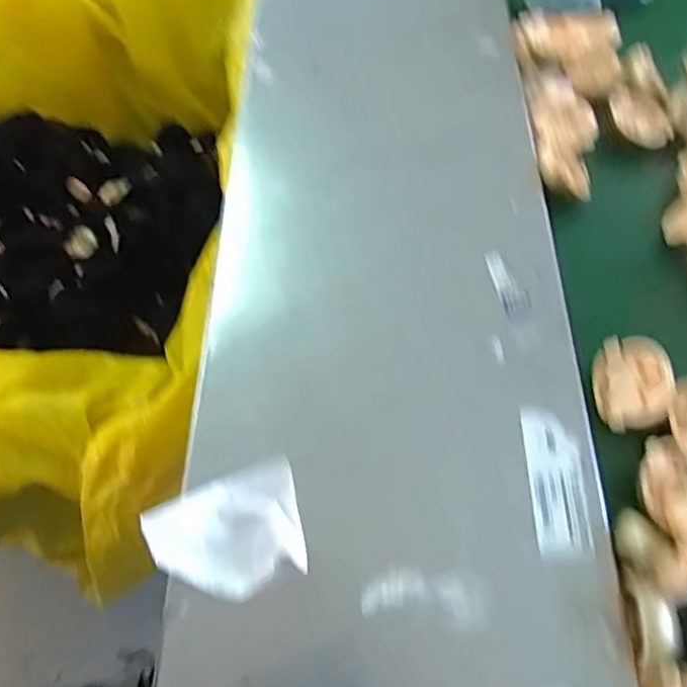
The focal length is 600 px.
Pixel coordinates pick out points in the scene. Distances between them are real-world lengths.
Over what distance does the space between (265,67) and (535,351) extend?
348mm

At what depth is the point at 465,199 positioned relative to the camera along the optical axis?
1.479ft

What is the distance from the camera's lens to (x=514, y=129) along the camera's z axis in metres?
0.478

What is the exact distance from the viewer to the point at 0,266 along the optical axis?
69.9 cm

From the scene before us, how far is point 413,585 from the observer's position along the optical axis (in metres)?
0.326

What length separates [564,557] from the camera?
33.2 cm

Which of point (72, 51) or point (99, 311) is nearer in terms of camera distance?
point (99, 311)

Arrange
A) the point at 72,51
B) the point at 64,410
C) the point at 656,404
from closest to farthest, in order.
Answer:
the point at 656,404 < the point at 64,410 < the point at 72,51

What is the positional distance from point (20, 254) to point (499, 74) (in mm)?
566

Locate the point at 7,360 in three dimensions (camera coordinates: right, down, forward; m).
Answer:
(-0.318, 0.015, 0.568)

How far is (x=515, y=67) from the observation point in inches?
20.29

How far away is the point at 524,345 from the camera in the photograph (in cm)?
39.4

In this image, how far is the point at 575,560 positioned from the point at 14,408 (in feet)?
1.483

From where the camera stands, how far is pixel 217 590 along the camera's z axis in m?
0.318

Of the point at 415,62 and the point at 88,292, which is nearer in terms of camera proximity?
the point at 415,62

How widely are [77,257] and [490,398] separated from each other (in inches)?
22.00

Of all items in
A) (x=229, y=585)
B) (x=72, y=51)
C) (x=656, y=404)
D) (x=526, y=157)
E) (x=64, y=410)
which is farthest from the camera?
(x=72, y=51)

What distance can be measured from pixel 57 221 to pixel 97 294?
0.140m

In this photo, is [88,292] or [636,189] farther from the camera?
[88,292]

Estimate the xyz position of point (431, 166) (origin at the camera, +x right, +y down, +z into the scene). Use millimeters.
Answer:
(70, -141, 472)

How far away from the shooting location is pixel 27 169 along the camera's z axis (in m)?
0.736

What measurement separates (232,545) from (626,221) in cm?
38.0

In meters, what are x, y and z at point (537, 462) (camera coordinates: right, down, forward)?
(0.114, 0.070, 0.359)
